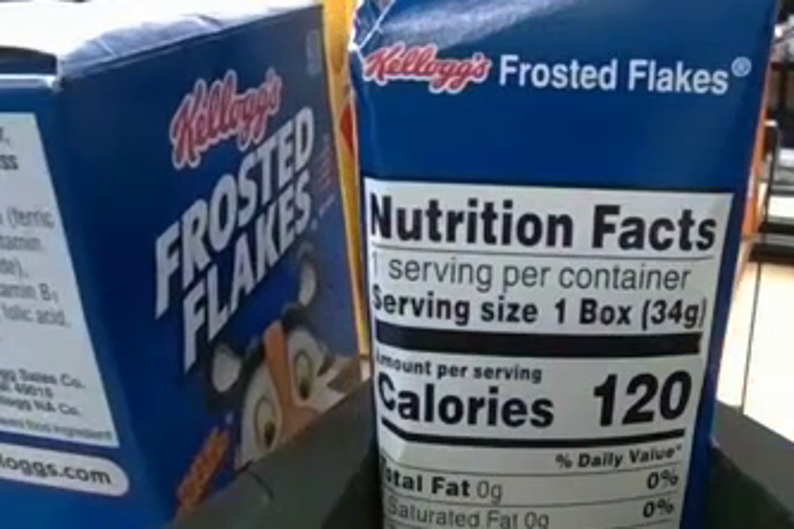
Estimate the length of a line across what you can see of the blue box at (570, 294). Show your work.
Actual span ≈ 3.5 cm
Edges: (370, 294), (730, 294)
Span in the image = 730 - 370 = 360 px
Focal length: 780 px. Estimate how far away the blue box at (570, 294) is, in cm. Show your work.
Depth = focal length · actual span / span in the image = 780 · 3.5 / 360 = 7.6 cm
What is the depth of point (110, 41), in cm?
8.3
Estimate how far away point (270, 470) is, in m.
0.075
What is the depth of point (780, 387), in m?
0.500
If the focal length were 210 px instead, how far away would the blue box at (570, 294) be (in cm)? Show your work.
Depth = focal length · actual span / span in the image = 210 · 3.5 / 360 = 2.0 cm
